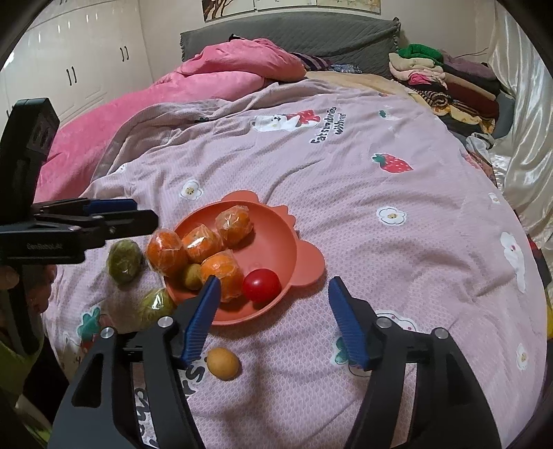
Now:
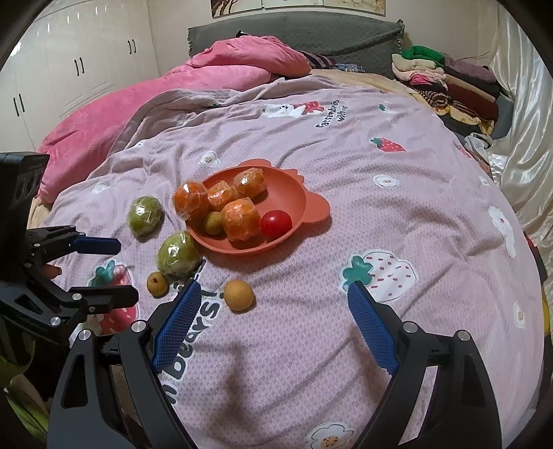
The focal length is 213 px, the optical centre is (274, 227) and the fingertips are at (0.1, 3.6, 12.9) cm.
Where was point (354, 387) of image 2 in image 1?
out of view
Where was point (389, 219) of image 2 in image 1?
[394, 268]
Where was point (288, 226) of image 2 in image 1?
[274, 290]
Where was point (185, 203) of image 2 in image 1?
[158, 261]
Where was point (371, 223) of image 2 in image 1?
[372, 276]
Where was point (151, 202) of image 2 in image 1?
[128, 248]
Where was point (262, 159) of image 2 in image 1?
[248, 191]
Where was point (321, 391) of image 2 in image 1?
out of view
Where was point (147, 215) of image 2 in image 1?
[124, 265]
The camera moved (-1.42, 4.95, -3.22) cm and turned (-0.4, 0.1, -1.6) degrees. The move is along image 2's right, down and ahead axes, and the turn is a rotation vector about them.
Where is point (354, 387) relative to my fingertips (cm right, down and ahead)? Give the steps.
Same point in image 1: out of view, so can't triangulate
Depth: about 11.2 cm
Right of the camera: about 5.8 cm
Down from the camera: about 11.5 cm
From the fingertips = (right, down, depth) - fingertips = (5.8, 11.5, 11.2) - (0.1, 3.6, 12.9) = (5.7, 7.9, -1.7) cm
Would closing now pinch that exact spot? no
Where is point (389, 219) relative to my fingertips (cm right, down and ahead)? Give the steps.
Same point in image 1: (394, 268)
Lens distortion: too large to triangulate
Depth: about 21.0 cm
Right of the camera: about 12.8 cm
Down from the camera: about -0.9 cm
From the fingertips = (right, down, depth) - fingertips = (12.8, -0.9, 21.0) - (0.1, 3.6, 12.9) = (12.7, -4.5, 8.1) cm
Would closing now pinch that exact spot? no
